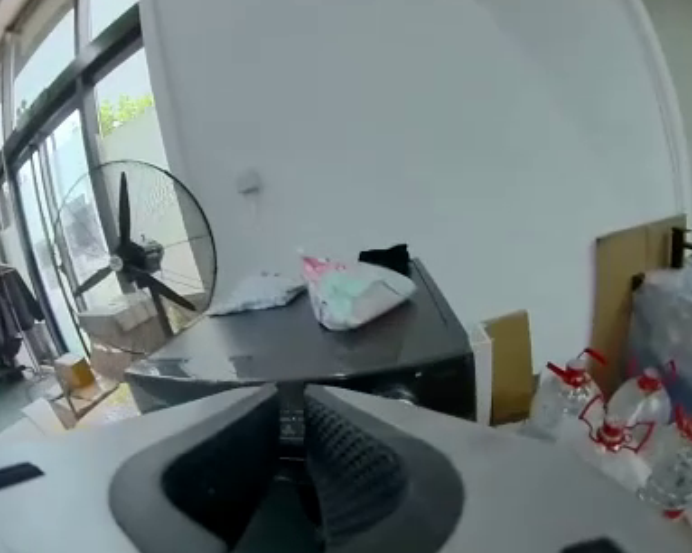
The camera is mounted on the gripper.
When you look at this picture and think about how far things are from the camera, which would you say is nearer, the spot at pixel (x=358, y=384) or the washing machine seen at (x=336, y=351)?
spot at pixel (x=358, y=384)

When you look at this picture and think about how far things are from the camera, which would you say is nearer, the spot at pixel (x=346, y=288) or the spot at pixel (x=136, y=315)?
spot at pixel (x=346, y=288)

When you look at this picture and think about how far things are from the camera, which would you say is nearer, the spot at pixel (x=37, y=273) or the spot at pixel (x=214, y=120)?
spot at pixel (x=214, y=120)

